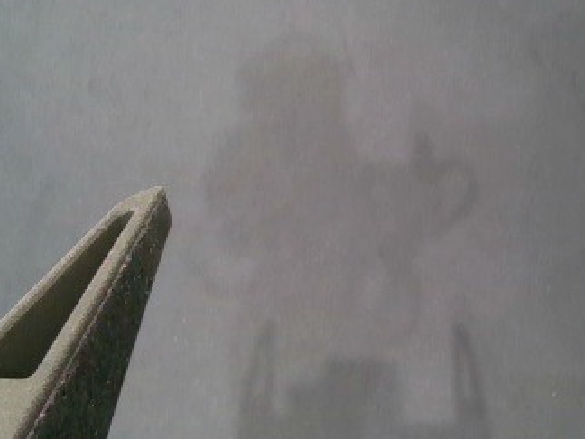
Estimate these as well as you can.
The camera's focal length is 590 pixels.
### in the picture how much farther away the spot at pixel 273,244 is than the spot at pixel 22,382
(in inches)
10.2 inches

### in the picture how much farther away the spot at pixel 338,102 is than the spot at pixel 83,423
(in inches)
10.4 inches

### How distant is the spot at pixel 139,418 from the spot at pixel 83,423 (inches)?
10.2 inches

